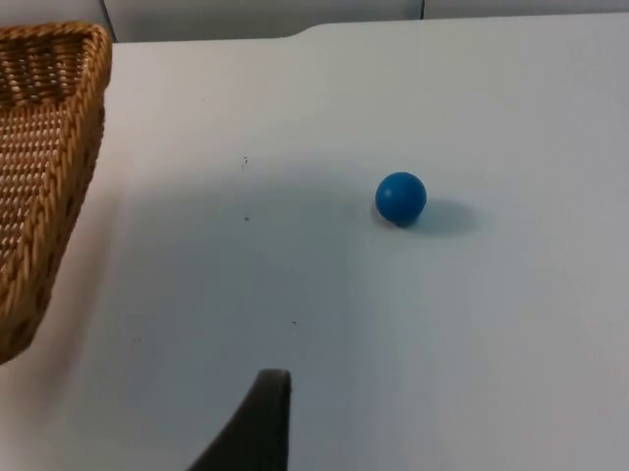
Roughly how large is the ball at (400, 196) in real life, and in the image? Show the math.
Physical size ≈ 4.4 cm
Edges: (386, 220), (414, 175)
Size in pixels = sqrt((414 - 386)^2 + (220 - 175)^2) = 53 px
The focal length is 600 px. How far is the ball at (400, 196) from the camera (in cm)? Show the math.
Depth = focal length * physical size / size in pixels = 600 * 4.4 / 53 = 49.8 cm
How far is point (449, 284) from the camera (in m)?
0.480
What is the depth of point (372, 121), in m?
0.620
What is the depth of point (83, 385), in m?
0.440
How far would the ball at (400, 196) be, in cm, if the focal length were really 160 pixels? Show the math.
Depth = focal length * physical size / size in pixels = 160 * 4.4 / 53 = 13.3 cm
